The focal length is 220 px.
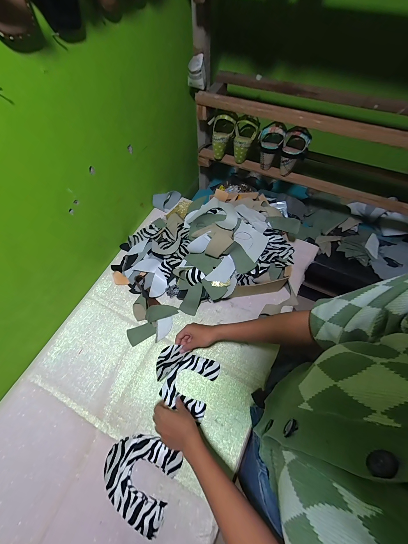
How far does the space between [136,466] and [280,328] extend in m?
0.462

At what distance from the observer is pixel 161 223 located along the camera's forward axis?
33.20 inches

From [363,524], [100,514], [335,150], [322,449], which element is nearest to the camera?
[363,524]

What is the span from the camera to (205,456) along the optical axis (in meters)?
0.410

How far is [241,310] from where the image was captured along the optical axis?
69.9cm

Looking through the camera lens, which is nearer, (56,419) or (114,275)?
(56,419)

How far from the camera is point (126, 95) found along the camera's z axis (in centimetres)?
58.2

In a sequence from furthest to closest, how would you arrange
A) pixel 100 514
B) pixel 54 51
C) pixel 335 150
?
pixel 335 150, pixel 100 514, pixel 54 51

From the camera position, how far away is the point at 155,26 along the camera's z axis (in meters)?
0.556

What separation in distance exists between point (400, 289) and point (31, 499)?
0.813 metres

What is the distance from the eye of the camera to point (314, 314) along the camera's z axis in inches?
15.70

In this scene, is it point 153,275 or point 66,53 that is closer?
point 66,53

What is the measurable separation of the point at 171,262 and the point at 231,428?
48.5cm

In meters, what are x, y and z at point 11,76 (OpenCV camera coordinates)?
(-0.306, -0.310, 0.328)

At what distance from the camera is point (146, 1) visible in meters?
0.490

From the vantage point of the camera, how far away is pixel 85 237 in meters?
0.625

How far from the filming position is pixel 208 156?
0.899m

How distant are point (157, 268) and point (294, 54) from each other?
3.136ft

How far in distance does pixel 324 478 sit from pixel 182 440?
32.2 cm

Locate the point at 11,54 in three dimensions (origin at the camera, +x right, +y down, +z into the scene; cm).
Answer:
(-29.6, -33.3, 31.7)

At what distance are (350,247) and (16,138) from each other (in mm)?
1100

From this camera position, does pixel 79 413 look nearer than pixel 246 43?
Yes

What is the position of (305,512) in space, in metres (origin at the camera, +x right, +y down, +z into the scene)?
(0.087, 0.209, 0.205)
